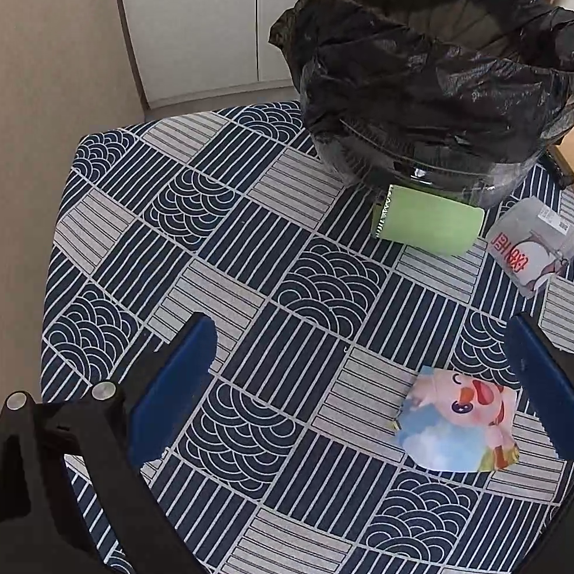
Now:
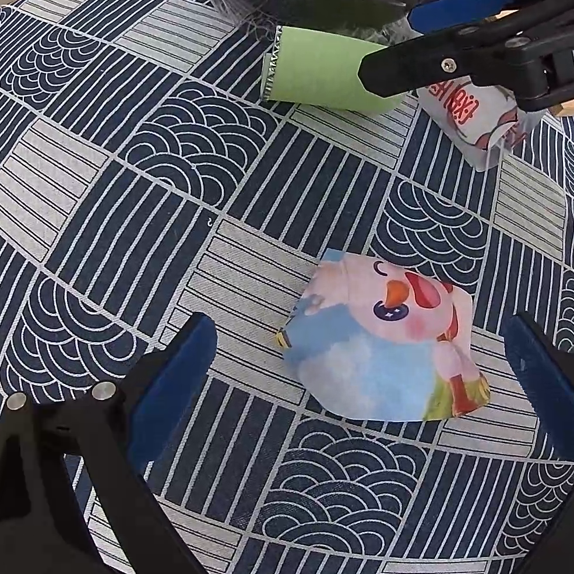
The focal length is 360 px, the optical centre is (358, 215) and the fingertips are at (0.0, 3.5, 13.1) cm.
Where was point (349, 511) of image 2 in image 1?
[424, 530]
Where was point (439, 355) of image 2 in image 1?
[489, 434]
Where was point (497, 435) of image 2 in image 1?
[529, 484]
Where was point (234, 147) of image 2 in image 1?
[358, 294]
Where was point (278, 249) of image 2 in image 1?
[390, 366]
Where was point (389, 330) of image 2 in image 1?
[460, 419]
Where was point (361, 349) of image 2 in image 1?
[442, 430]
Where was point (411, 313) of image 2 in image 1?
[474, 408]
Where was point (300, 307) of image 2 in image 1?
[405, 405]
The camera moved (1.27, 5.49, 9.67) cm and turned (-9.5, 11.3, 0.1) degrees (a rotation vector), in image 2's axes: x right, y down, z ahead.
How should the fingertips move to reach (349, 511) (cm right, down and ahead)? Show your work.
In image 1: (424, 530)
Lens distortion: too large to triangulate
Estimated depth ≈ 13.3 cm
Right of the camera ≈ -0.5 cm
Down from the camera ≈ 14.7 cm
From the fingertips = (right, down, depth) − fingertips = (-0.5, 14.7, 13.3) − (0.0, 3.5, 13.1) = (-0.5, 11.2, 0.2) cm
Between the fingers? no
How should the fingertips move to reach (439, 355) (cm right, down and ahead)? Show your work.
In image 1: (489, 434)
Lens distortion: too large to triangulate
Estimated depth ≈ 13.9 cm
Right of the camera ≈ 3.4 cm
Down from the camera ≈ 5.8 cm
From the fingertips = (right, down, depth) − fingertips = (3.4, 5.8, 13.9) − (0.0, 3.5, 13.1) = (3.4, 2.3, 0.8) cm
Between the fingers? no
